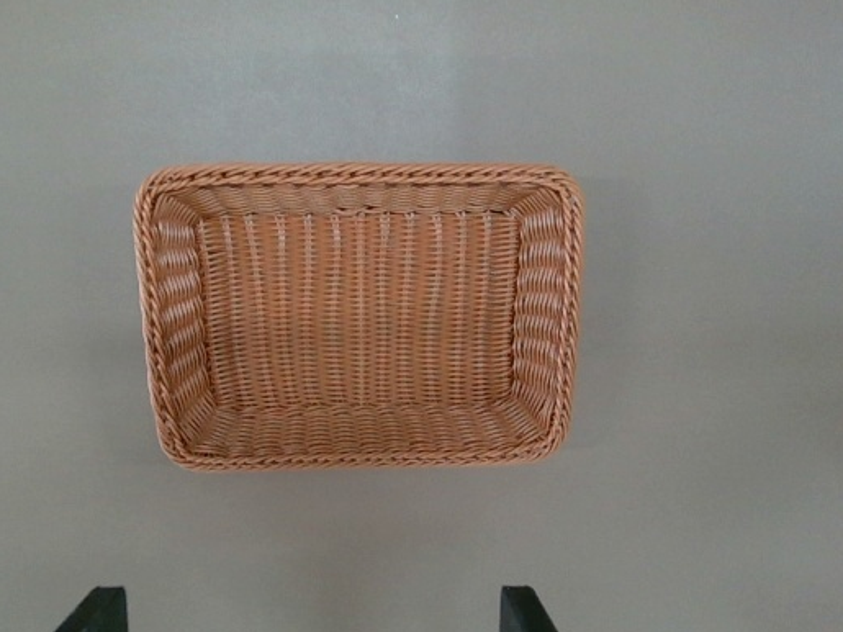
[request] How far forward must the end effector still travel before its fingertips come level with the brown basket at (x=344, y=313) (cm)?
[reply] Something like 39.7cm.
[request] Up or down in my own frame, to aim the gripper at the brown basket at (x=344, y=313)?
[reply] It's up in the gripper's frame.
